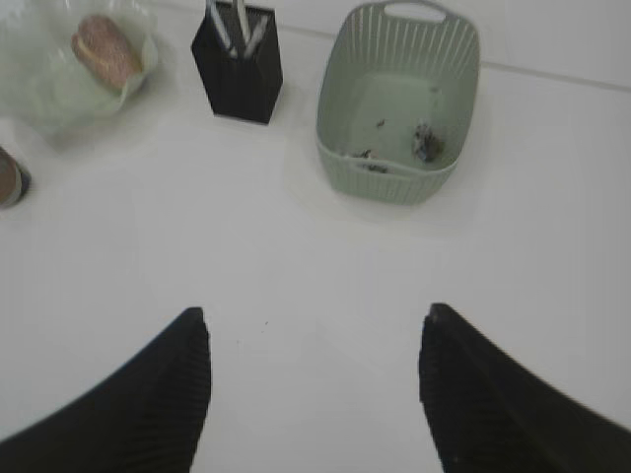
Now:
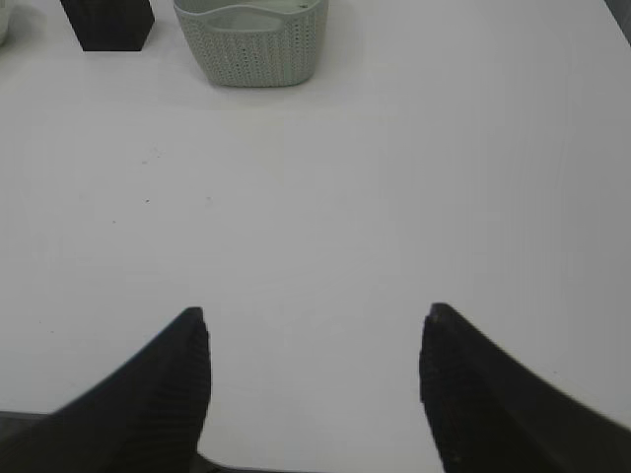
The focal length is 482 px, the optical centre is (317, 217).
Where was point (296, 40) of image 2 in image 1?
[426, 187]
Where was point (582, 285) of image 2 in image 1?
out of view
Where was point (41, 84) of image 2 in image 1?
[175, 151]
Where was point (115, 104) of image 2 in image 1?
[242, 193]
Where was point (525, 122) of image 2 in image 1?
out of view
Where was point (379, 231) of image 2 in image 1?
hidden
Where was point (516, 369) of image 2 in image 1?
on the gripper
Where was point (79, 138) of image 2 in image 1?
[208, 229]
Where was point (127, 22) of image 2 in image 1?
[261, 103]
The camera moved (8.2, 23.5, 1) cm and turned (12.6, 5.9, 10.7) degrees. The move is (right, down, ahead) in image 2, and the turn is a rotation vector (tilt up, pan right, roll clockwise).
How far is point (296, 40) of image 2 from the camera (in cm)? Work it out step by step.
In image 1: (426, 187)
Lens distortion: small
With the camera's turn undone = (426, 187) rotated by (-12.6, -5.9, -10.7) degrees = (378, 278)
Shift in y = 278 - 40 = 238 px
Pixels from centre = 278 - 217 = 61 px
Depth = (focal length * move down - pixels from centre * move ahead) / shift = (482 * 23.5 - 61 * 1) / 238 = (11327 - 61) / 238 = 11266 / 238 = 47.3 cm
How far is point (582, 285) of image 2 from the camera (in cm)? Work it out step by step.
In image 1: out of view, so can't triangulate
Depth by eye ~ 36.9 cm
